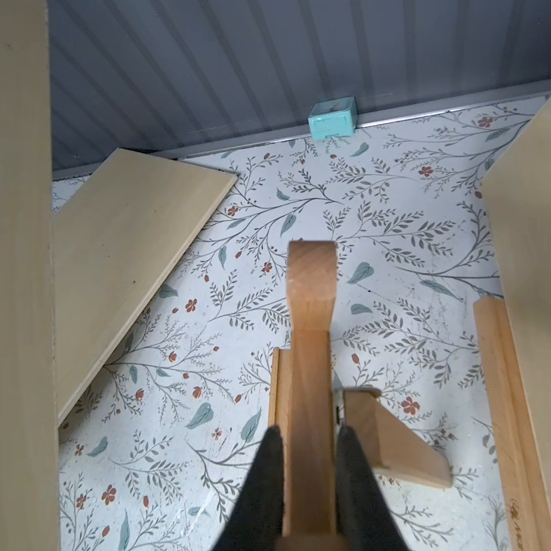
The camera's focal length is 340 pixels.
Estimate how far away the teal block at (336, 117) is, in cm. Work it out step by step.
True size ≈ 6.3 cm
Opposite edges: (308, 122), (355, 114)
Apparent size = √((355 − 308)² + (122 − 114)²) = 48 px
Distance = focal length × true size ÷ apparent size = 340 × 6.3 ÷ 48 = 44.6 cm
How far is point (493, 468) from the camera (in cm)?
26.9
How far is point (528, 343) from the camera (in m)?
0.236
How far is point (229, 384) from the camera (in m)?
0.366
